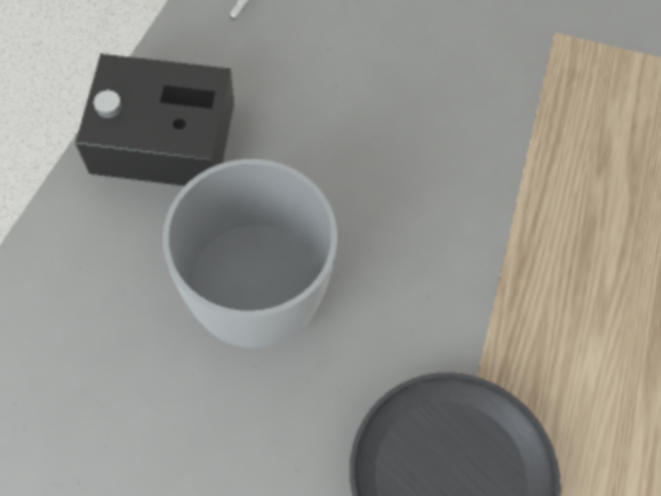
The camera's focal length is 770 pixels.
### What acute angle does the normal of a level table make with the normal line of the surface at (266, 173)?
88 deg

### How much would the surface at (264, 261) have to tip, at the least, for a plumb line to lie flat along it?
90 deg

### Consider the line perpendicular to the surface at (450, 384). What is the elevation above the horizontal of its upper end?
48 deg

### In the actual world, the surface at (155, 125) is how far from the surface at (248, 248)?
11.2 centimetres

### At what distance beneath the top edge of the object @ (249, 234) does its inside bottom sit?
7.8 centimetres

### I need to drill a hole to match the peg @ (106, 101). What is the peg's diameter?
1.8 centimetres

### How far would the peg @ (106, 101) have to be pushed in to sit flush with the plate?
0.7 centimetres

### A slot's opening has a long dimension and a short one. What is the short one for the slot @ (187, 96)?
1.6 centimetres

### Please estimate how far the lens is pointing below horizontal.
65 deg

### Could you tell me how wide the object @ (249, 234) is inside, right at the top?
10.3 centimetres

